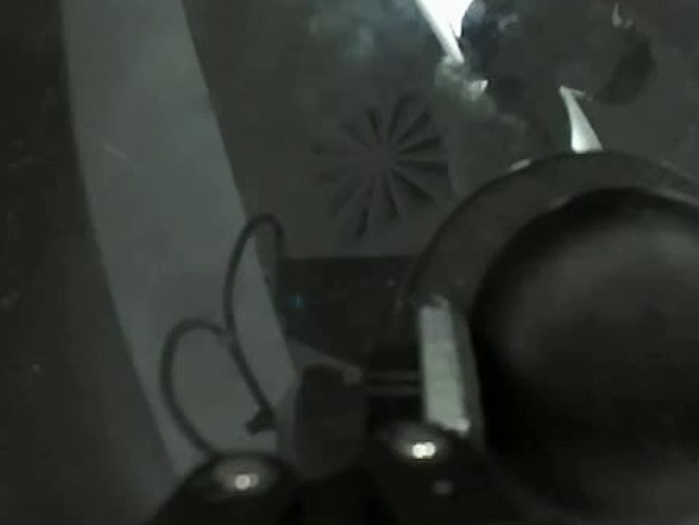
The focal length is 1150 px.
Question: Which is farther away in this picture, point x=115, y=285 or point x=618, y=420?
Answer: point x=115, y=285

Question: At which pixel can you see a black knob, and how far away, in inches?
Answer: x=629, y=330, 6 inches

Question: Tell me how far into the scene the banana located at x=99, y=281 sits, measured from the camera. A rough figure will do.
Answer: not in frame

